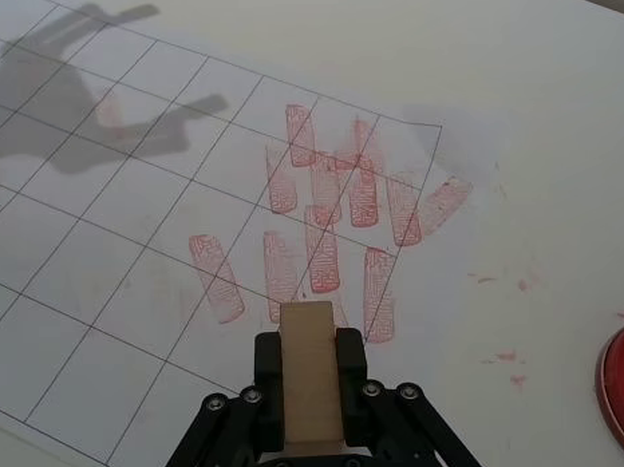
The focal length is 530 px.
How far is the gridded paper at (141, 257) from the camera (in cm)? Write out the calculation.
True span: about 18.9 cm
Endpoints: (69, 456), (214, 56)
Apparent span = sqrt((214 - 69)^2 + (456 - 56)^2) = 425 px
Depth = focal length * true span / apparent span = 530 * 18.9 / 425 = 23.6 cm
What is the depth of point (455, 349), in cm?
19.8
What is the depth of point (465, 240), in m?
0.223
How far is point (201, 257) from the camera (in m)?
0.214
